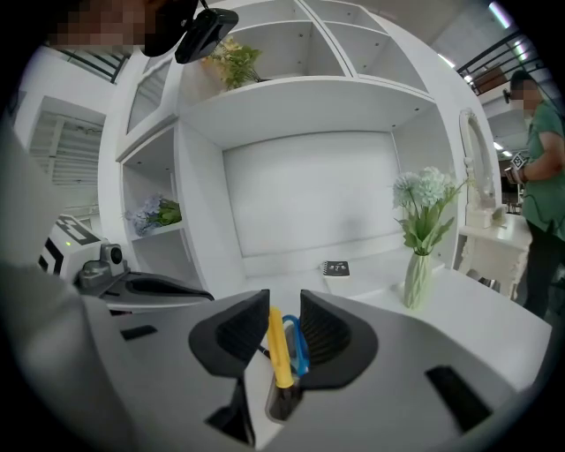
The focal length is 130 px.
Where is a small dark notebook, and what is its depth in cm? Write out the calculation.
Position in the image: (335, 268)
Edges: (322, 268), (348, 268)
Apparent size = 348 - 322 = 26 px
Real size: about 8.6 cm
Depth = focal length * real size / apparent size = 130 * 8.6 / 26 = 43.0 cm
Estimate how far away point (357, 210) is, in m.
0.47
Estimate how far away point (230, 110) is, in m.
0.25
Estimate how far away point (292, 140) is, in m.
0.44
